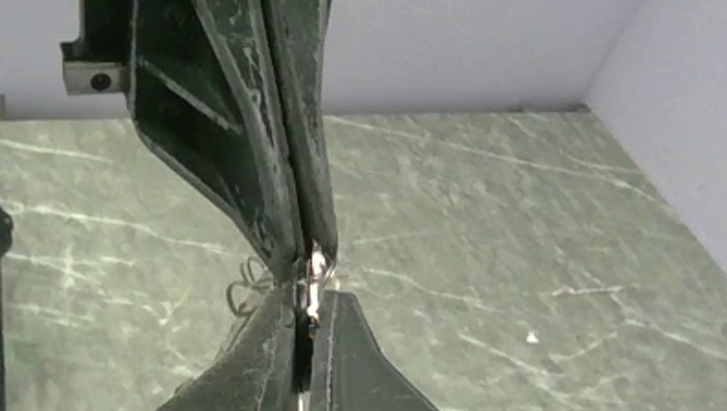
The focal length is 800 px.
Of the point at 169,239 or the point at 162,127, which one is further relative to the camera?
the point at 169,239

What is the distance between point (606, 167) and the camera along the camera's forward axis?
93.9cm

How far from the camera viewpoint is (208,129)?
22.4 centimetres

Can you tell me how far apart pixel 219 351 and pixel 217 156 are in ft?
1.399

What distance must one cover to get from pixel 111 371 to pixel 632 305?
0.487 metres

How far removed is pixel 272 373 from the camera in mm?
100

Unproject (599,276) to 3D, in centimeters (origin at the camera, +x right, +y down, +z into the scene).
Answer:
(23.3, 7.0, 79.5)

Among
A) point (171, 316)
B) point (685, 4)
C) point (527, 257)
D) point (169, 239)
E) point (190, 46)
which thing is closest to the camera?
point (190, 46)

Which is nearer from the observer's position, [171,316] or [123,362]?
[123,362]

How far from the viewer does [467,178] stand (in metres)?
0.859

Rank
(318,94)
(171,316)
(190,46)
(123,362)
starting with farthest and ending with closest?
(171,316), (123,362), (190,46), (318,94)

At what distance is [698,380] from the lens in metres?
0.722

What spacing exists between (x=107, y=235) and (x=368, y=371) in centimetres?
62.1

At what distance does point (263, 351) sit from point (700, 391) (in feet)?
2.285

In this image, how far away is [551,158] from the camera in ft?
3.037

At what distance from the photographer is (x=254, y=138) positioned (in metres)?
0.193

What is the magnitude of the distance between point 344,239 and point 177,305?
17.5 cm

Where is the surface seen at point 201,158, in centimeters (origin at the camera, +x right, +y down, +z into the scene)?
(-4.6, -1.3, 22.6)

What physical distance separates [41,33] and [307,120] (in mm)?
628

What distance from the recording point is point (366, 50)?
0.876 m

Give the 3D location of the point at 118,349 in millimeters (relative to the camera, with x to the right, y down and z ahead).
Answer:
(-187, 109, 600)

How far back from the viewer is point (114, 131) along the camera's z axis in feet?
2.562
